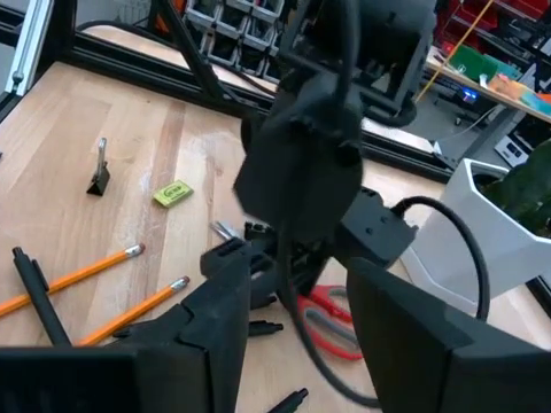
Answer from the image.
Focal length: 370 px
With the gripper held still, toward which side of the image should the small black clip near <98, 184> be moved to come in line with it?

right

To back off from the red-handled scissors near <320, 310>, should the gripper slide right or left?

left

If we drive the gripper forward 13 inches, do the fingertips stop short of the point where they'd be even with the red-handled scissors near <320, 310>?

no

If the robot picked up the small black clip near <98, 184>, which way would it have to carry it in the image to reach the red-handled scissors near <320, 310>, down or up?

down

